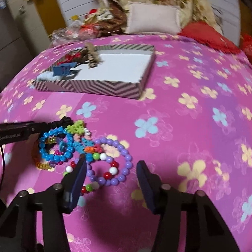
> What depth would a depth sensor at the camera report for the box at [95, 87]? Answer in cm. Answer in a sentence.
The camera sees the box at [95, 87] at a depth of 22.4cm.
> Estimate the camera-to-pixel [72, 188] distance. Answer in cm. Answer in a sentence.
From the lens, pixel [72, 188] is about 6.9cm away.
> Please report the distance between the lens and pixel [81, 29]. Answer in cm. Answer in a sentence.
From where the picture was taken, pixel [81, 29] is about 73.0cm away.
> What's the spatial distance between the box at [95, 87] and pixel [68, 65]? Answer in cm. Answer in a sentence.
From the box at [95, 87] to pixel [68, 65] it is 15.6cm.
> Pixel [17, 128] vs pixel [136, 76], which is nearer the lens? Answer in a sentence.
Looking at pixel [17, 128] and pixel [136, 76], what sits nearer the lens is pixel [17, 128].
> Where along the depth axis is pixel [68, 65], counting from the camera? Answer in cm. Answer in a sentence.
In this image, the depth of pixel [68, 65] is roughly 29.2cm.
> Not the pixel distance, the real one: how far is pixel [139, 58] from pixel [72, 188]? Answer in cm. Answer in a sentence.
The distance separating pixel [139, 58] and pixel [72, 188] is roughly 36.0cm.
